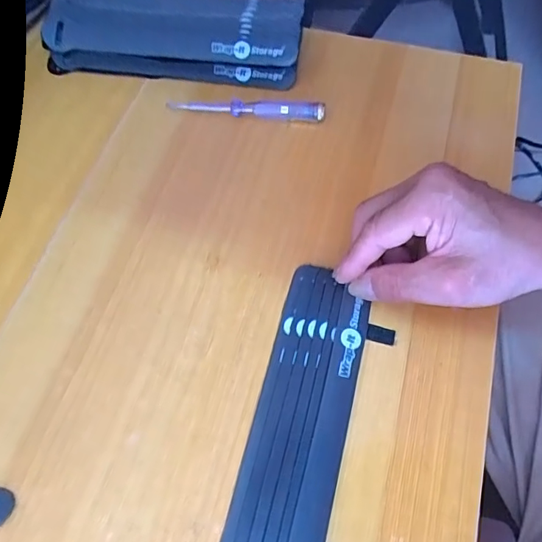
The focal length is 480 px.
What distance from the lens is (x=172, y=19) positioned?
399 millimetres

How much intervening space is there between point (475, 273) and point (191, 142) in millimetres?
229

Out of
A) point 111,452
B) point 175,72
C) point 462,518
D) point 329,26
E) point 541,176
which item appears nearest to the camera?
point 462,518

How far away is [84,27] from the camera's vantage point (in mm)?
395

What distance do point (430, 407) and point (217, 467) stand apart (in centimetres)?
12.5

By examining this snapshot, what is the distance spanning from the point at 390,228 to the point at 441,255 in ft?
0.104

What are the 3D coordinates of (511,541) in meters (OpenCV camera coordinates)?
(0.183, 0.206, 0.345)

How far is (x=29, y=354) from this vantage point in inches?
11.80

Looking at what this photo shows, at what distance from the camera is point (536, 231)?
0.244 m

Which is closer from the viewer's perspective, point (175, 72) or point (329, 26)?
point (175, 72)

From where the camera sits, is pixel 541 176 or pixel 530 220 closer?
pixel 530 220

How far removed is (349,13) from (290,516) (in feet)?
4.499

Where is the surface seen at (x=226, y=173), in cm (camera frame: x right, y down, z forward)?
(-3.3, -7.2, 35.8)

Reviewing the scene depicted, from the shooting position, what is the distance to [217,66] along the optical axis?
15.08 inches

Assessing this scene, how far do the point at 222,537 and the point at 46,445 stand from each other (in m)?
0.112

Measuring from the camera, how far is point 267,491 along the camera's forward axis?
25.5 centimetres

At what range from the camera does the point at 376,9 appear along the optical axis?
50.74 inches

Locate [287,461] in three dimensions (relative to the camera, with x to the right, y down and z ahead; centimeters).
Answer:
(1.0, 10.6, 26.1)

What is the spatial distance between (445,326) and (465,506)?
100mm

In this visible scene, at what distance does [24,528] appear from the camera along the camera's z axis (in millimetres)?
256

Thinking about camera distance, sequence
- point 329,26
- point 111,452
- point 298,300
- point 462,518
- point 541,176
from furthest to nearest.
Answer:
point 329,26, point 541,176, point 298,300, point 111,452, point 462,518

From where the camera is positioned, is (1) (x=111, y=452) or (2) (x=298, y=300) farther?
(2) (x=298, y=300)

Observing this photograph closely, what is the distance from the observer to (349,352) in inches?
11.09
